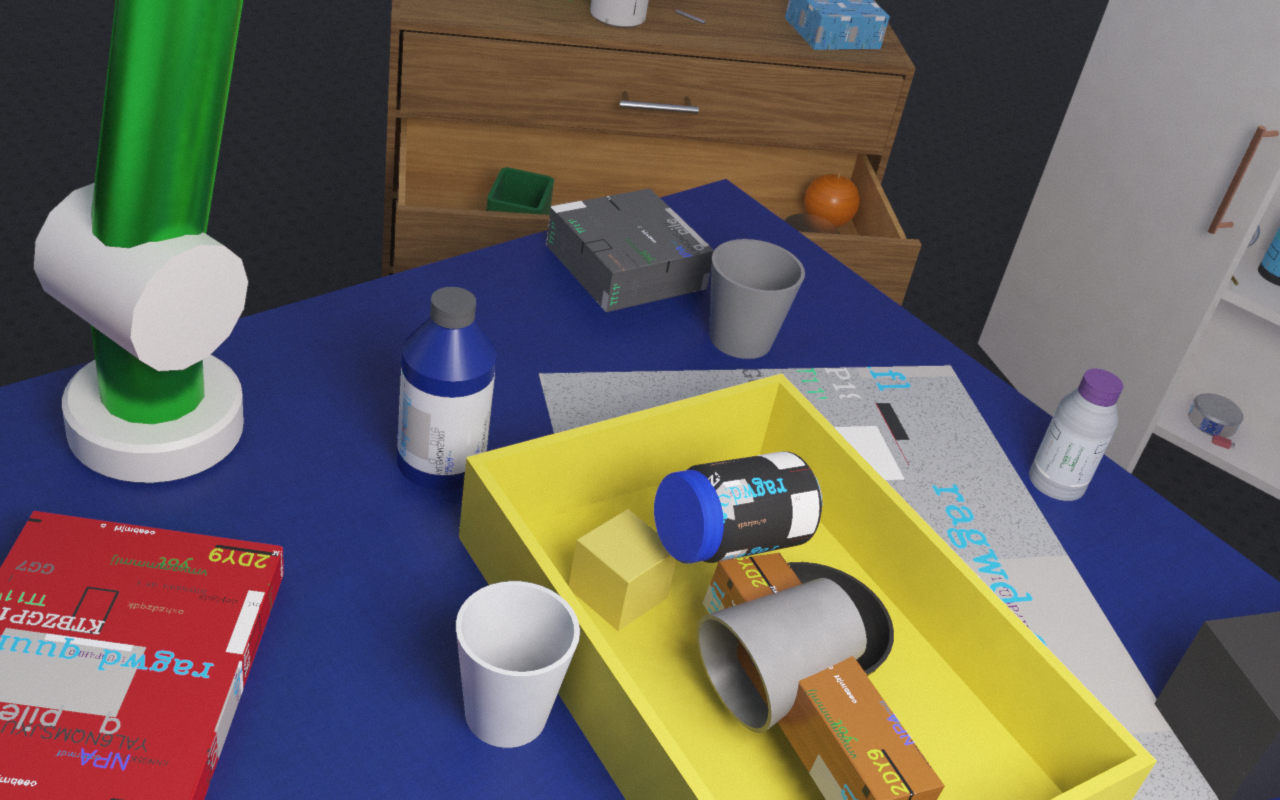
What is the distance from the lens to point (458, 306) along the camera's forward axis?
90.5 cm

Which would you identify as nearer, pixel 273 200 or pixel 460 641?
pixel 460 641

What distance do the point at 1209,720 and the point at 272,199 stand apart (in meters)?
2.005

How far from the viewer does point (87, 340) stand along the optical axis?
2.103m

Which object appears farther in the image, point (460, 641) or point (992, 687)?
point (992, 687)

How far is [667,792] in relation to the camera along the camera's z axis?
74.8 cm

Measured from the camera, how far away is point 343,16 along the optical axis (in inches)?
122.67

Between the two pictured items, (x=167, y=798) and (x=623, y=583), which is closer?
(x=167, y=798)

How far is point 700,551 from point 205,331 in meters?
0.358

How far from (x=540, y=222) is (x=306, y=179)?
3.466 ft

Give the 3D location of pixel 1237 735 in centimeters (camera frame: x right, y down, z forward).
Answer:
(37.1, 20.9, 84.4)

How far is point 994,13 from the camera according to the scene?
374.1 cm

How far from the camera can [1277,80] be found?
1780 mm

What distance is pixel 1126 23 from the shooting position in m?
2.028

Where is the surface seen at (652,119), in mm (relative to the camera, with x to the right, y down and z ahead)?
(17, -375, 1816)

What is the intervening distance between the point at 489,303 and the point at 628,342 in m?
0.124

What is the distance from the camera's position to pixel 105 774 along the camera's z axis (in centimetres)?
73.0
